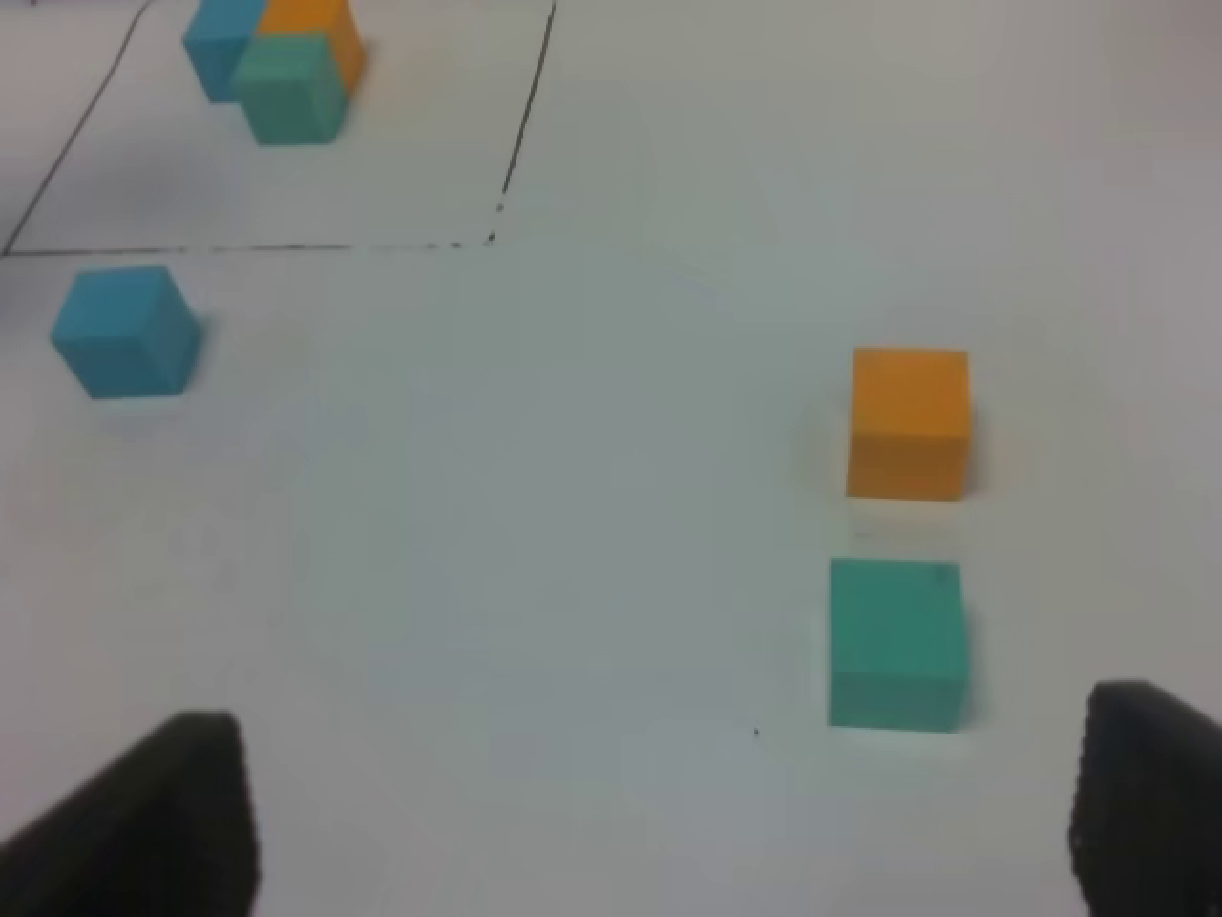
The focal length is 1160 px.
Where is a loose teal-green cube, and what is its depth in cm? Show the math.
Location: (896, 642)
Edge pixels: (899, 560), (899, 728)
Span in pixels = 728 - 560 = 168 px
True span ≈ 5.3 cm
Distance = focal length · true span / span in pixels = 1160 · 5.3 / 168 = 36.6 cm
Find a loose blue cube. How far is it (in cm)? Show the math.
Location: (126, 329)
Edge pixels: (124, 268), (129, 396)
Span in pixels = √((129 - 124)² + (396 - 268)²) = 128 px
True span ≈ 5.4 cm
Distance = focal length · true span / span in pixels = 1160 · 5.4 / 128 = 48.9 cm
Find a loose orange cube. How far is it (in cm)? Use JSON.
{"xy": [909, 419], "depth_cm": 40.8}
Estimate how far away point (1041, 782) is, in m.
0.362
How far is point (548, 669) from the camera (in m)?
0.402
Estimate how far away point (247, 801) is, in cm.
11.9
